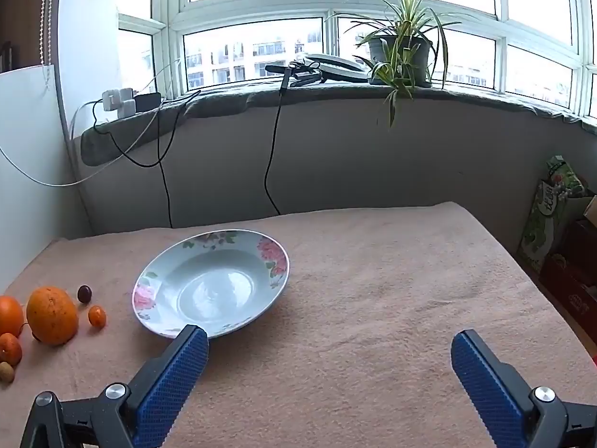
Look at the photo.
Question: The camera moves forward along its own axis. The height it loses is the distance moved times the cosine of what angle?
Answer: ~62 degrees

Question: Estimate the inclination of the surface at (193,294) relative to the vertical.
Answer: ~87 degrees

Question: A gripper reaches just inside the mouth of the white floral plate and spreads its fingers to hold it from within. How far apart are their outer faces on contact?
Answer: ~16.4 cm

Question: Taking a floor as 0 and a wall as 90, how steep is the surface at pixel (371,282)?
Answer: ~0 degrees

